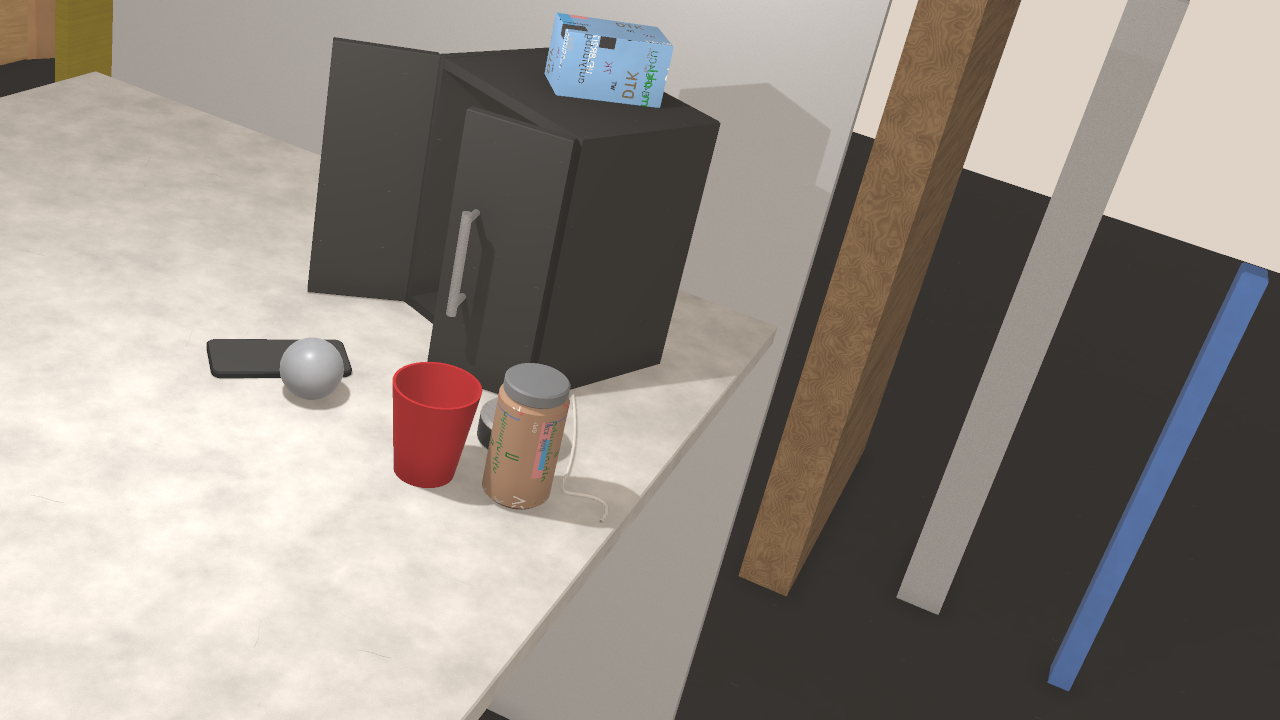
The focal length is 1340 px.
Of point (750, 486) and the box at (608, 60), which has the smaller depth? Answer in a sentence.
The nearer one is the box at (608, 60).
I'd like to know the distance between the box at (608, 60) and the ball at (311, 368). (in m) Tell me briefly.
About 0.47 meters, straight-line.
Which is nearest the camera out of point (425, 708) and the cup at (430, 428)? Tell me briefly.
Point (425, 708), I think.
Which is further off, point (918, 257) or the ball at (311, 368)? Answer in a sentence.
Point (918, 257) is the more distant one.
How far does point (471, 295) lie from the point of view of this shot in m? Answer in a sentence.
I'd estimate 1.49 meters.
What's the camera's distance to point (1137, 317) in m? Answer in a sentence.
The camera is 4.69 meters from point (1137, 317).
